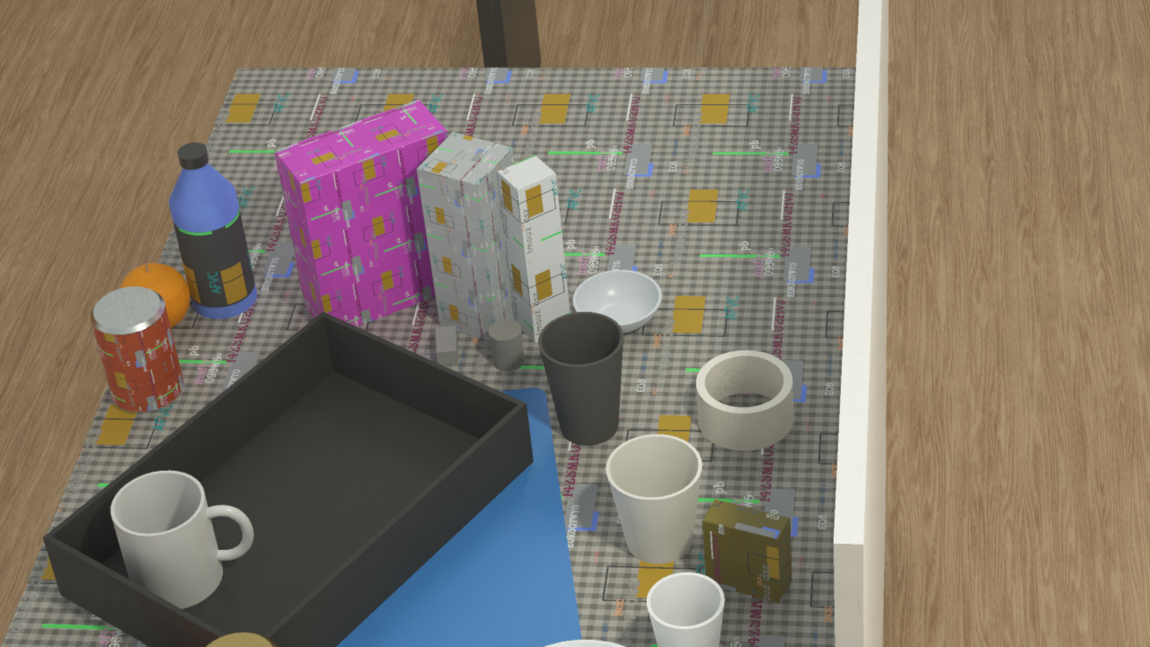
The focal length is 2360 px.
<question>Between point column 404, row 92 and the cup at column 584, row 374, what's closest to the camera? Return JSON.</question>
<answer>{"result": "cup at column 584, row 374"}</answer>
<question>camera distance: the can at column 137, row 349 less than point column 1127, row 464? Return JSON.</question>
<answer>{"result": true}</answer>
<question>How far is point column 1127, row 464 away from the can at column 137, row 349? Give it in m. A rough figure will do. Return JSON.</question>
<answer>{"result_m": 1.6}</answer>
